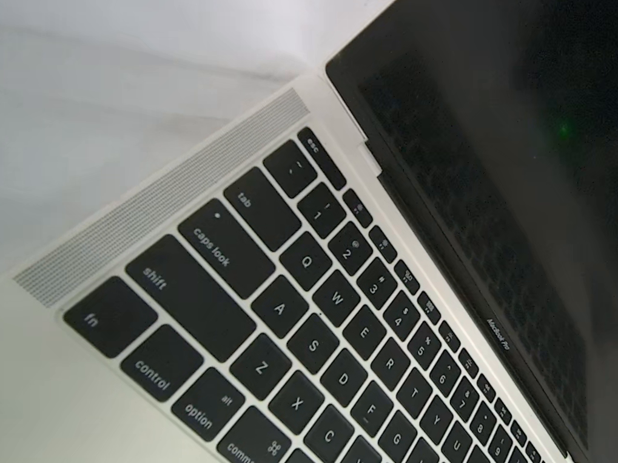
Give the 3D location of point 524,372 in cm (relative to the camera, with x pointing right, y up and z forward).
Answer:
(12.6, -7.8, 21.4)

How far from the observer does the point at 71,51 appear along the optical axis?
5.74 inches

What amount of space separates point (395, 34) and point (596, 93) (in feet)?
0.239

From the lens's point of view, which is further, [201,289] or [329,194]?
[329,194]

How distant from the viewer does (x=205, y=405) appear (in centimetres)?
14.4

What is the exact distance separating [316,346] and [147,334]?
2.31 inches

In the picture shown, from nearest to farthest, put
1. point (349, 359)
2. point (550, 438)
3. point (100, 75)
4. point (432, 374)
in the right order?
point (100, 75) < point (349, 359) < point (432, 374) < point (550, 438)

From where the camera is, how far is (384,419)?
175 millimetres

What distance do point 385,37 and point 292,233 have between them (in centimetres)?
7.8

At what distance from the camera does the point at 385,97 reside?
6.73 inches

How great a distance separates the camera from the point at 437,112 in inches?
6.20

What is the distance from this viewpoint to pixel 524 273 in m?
0.174

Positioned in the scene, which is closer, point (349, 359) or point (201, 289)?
point (201, 289)

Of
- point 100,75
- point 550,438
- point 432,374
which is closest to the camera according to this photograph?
point 100,75

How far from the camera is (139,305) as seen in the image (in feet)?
0.461

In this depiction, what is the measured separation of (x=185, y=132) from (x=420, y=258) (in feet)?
0.373

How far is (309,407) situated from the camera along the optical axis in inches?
6.29

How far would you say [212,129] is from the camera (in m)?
0.160

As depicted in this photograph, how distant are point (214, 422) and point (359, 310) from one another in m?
0.068

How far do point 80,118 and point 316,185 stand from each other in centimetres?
7.8

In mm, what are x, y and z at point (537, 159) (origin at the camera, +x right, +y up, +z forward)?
(86, 26, 140)

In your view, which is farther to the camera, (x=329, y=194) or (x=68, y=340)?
(x=329, y=194)

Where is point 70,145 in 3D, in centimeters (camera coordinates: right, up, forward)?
(-6.7, 2.3, 14.1)
